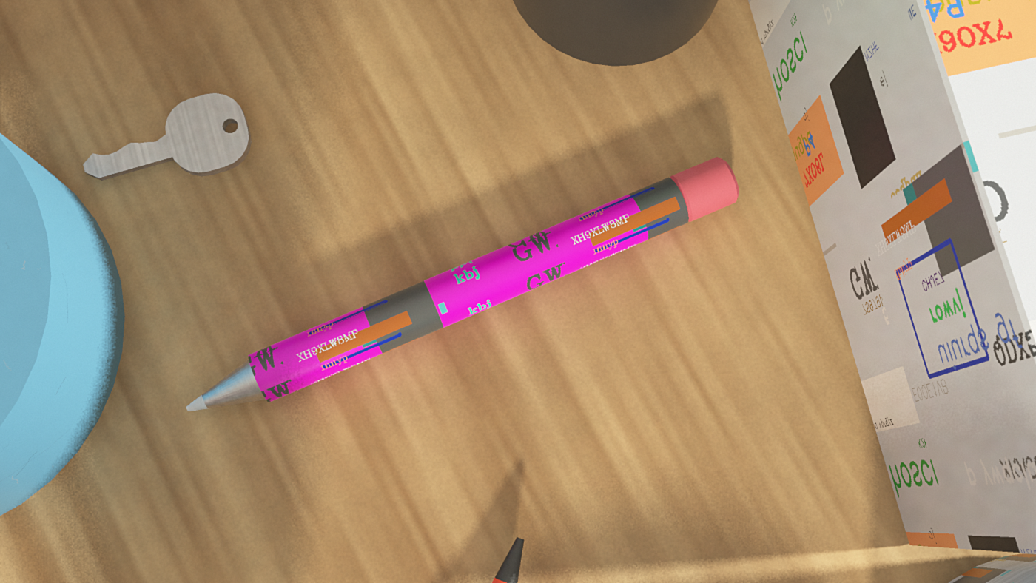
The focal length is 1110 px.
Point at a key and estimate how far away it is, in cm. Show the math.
Position in the image: (186, 141)
Endpoints: (84, 170), (247, 123)
Size in pixels = √((247 − 84)² + (170 − 123)²) = 170 px
True size ≈ 4.3 cm
Depth = focal length × true size / size in pixels = 1110 × 4.3 / 170 = 28.1 cm
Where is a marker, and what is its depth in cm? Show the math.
Position in the image: (475, 285)
Endpoints: (186, 409), (735, 176)
Size in pixels = √((735 − 186)² + (409 − 176)²) = 596 px
True size ≈ 14.6 cm
Depth = focal length × true size / size in pixels = 1110 × 14.6 / 596 = 27.2 cm
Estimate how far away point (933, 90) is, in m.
0.208
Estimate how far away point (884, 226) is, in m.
0.244
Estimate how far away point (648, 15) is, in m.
0.267
